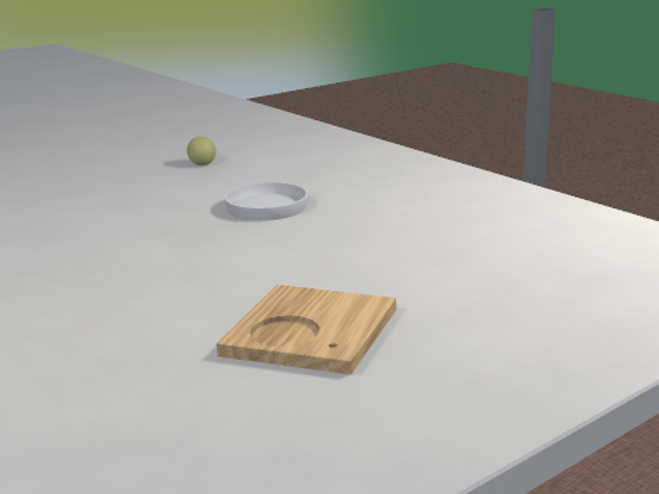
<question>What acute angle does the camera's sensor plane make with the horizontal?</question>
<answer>69°.</answer>
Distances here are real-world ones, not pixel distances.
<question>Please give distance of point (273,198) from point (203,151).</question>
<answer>15.5 cm.</answer>
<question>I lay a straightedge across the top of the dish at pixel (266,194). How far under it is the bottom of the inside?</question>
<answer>1.2 cm.</answer>
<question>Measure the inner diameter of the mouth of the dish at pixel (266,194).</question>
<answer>8.3 cm.</answer>
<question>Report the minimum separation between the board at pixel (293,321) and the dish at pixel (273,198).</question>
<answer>18.7 cm.</answer>
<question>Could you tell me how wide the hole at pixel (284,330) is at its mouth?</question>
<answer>5.2 cm.</answer>
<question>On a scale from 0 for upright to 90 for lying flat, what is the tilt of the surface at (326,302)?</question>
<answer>90°.</answer>
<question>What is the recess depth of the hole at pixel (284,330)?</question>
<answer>0.4 cm.</answer>
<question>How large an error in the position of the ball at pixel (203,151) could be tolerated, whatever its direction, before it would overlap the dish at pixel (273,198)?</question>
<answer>12.9 cm.</answer>
